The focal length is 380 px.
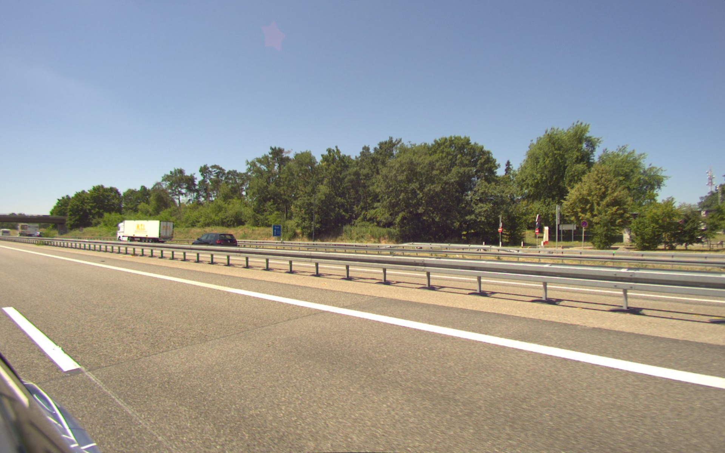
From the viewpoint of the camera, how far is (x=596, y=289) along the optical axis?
366 inches

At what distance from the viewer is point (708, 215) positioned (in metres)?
33.3

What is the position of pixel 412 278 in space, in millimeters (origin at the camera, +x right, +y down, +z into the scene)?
(1604, 1507, 10874)

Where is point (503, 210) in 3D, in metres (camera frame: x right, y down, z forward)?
(18.90, -1.80, 48.50)

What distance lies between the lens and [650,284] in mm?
6058

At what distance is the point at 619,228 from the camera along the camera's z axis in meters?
37.8

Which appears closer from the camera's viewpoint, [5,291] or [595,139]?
[5,291]

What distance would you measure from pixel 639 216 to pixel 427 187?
22199mm

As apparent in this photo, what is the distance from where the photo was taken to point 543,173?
62.5 metres

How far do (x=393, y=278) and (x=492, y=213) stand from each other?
132 feet

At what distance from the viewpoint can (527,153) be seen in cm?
6658

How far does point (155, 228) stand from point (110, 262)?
56922 millimetres

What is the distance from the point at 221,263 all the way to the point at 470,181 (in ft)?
135

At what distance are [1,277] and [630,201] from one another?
4671cm

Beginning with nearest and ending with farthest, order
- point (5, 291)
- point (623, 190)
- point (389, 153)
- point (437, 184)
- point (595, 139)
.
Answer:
point (5, 291), point (623, 190), point (437, 184), point (595, 139), point (389, 153)

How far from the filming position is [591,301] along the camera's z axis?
287 inches

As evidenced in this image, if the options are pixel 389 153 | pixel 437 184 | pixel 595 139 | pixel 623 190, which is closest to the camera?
pixel 623 190

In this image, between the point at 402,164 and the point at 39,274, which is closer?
the point at 39,274

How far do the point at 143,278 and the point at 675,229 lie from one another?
42.6 m

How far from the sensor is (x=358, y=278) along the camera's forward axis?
1076 centimetres

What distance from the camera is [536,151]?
65.9 meters

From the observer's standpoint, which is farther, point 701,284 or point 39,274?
point 39,274

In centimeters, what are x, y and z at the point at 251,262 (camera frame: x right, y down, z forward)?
(-479, 164, 1708)
